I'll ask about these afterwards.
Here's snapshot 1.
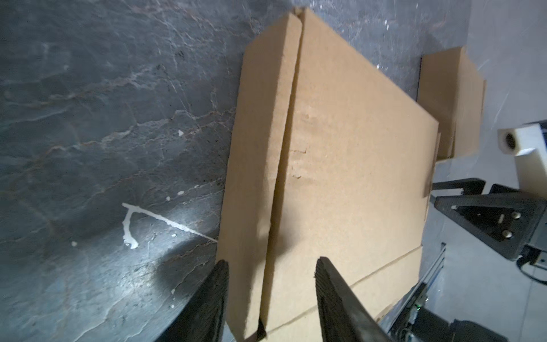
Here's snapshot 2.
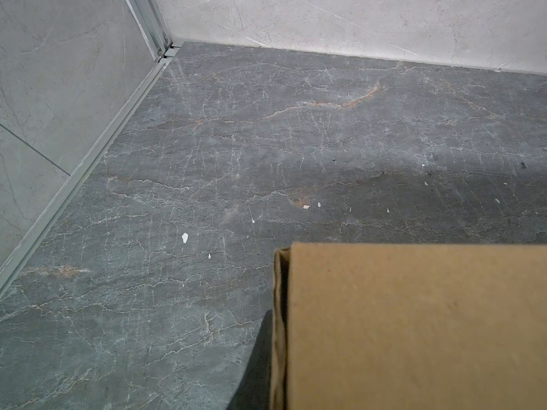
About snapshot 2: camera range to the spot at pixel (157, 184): 28 cm
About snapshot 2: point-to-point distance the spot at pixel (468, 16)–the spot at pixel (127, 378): 56 cm
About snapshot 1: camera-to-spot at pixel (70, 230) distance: 9 cm
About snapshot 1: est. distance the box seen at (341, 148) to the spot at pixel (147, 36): 12 cm
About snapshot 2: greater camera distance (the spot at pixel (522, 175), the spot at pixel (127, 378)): the spot at pixel (522, 175)
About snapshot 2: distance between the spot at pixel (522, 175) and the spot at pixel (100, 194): 48 cm
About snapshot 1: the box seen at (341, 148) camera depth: 12 cm
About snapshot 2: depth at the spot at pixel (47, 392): 20 cm
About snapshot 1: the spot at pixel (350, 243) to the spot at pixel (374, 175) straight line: 5 cm
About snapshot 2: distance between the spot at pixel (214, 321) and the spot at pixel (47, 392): 13 cm
